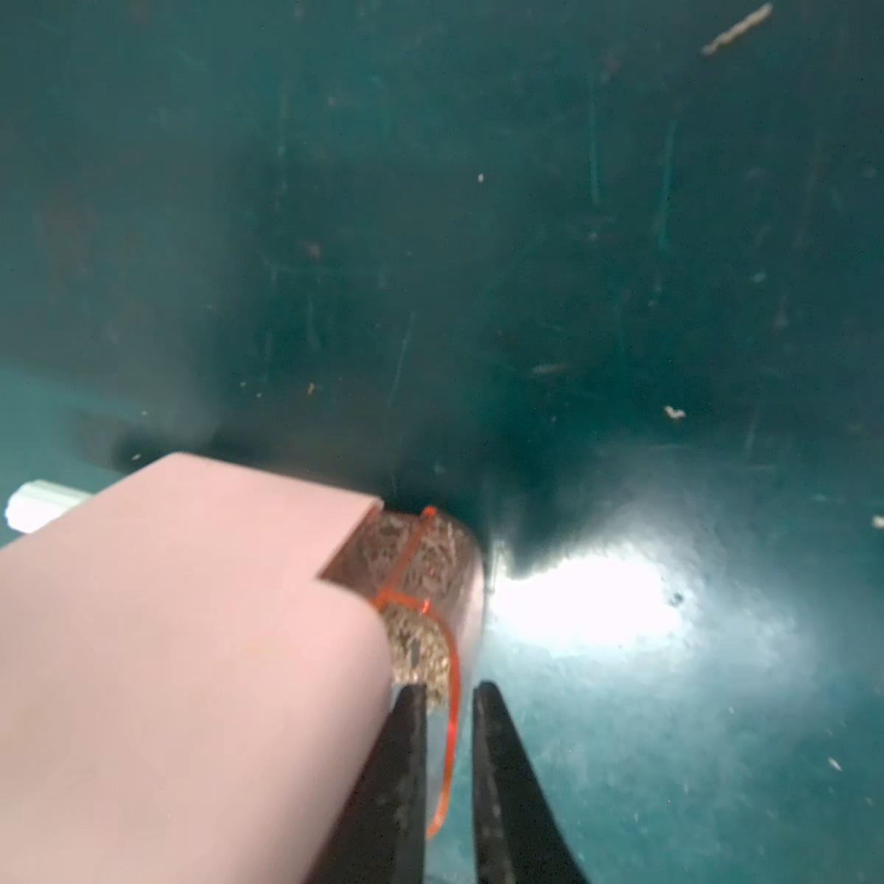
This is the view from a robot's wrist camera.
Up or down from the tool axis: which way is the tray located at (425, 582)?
up
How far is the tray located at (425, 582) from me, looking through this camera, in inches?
about 3.8 inches
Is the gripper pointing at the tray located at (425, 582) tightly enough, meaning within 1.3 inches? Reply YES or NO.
YES
